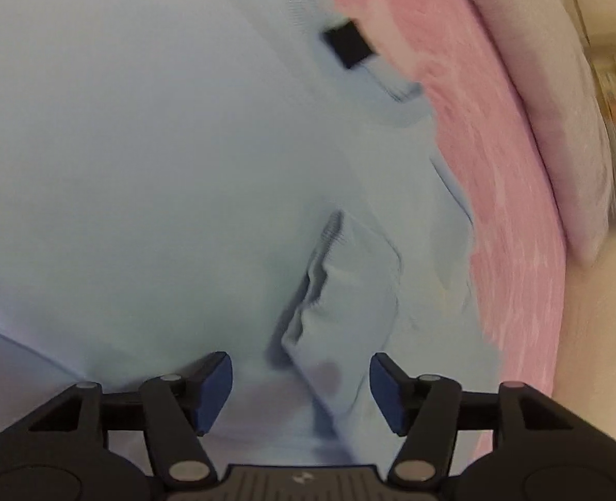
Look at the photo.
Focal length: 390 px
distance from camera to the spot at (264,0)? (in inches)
7 inches

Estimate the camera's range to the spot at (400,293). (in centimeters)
24 centimeters

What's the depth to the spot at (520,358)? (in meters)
0.54 meters

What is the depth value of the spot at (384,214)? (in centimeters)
25 centimeters

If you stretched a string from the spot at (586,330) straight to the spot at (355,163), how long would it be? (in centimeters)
96 centimeters

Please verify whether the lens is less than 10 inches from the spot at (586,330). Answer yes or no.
no

